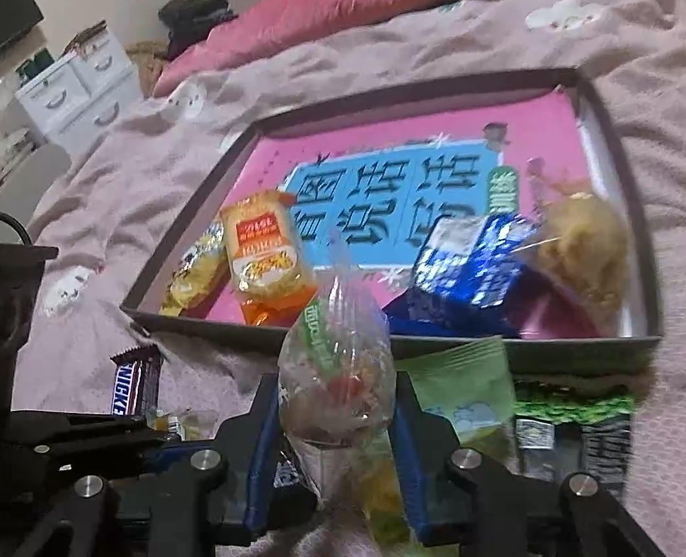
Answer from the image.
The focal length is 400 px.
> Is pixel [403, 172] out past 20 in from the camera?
No
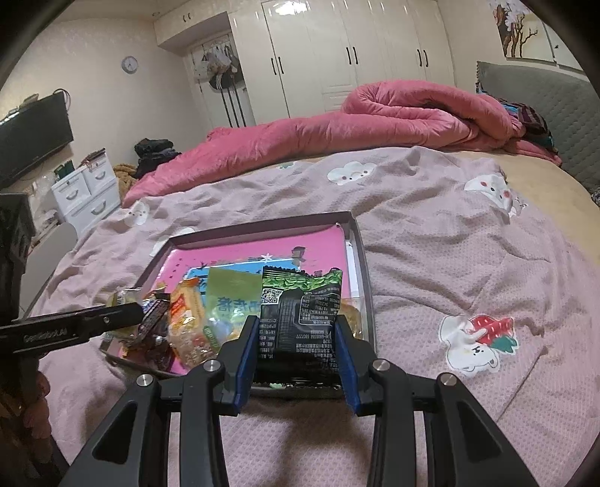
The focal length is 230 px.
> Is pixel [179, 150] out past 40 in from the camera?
Yes
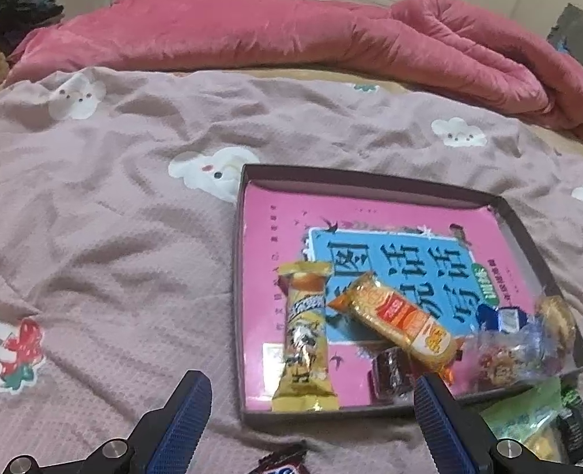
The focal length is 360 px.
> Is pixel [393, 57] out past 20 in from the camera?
Yes
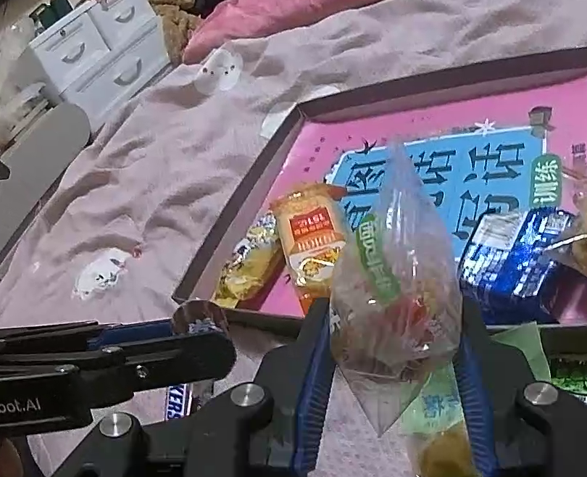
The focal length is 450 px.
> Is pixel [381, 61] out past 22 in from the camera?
No
